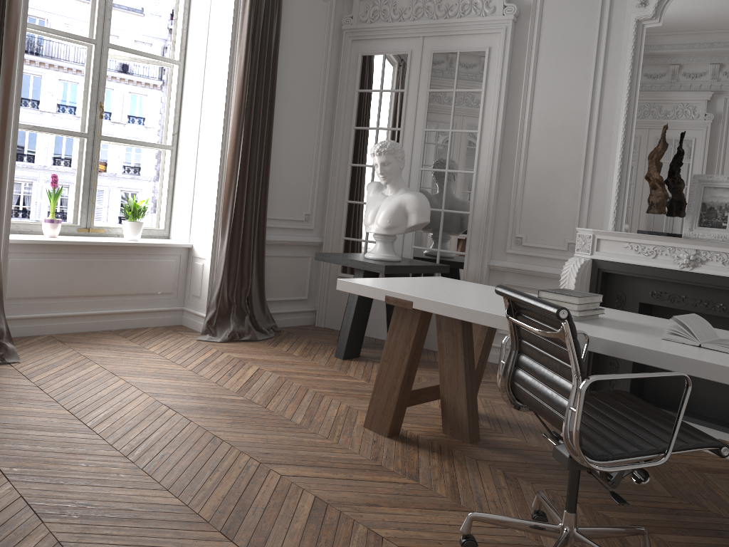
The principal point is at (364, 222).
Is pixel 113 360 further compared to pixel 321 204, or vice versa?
pixel 321 204

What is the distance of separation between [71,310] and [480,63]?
3.70 meters

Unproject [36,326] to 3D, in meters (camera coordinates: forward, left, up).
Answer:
(4.49, 2.34, -0.74)

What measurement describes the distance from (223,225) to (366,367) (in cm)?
159

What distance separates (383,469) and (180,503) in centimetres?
90

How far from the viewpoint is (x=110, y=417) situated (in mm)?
3087

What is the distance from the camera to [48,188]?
7477 millimetres

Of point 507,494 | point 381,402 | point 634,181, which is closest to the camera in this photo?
point 507,494

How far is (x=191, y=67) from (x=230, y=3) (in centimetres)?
69

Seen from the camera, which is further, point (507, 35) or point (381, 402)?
point (507, 35)

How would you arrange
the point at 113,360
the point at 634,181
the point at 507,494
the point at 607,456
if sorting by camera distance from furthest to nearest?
1. the point at 634,181
2. the point at 113,360
3. the point at 507,494
4. the point at 607,456

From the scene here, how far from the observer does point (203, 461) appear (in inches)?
106

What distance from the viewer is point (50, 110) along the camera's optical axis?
7413 mm

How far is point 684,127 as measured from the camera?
427 centimetres

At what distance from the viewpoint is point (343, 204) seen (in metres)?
5.71

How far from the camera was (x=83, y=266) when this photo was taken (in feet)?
15.4

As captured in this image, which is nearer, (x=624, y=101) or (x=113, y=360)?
(x=113, y=360)

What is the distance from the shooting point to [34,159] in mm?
7346

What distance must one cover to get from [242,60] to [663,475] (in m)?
3.99

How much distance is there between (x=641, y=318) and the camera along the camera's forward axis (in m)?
2.99

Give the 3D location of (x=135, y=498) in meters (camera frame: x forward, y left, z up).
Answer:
(2.31, 0.84, -1.01)

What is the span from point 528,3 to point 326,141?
210 cm

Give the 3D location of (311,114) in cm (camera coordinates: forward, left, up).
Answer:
(567, 48, 97)
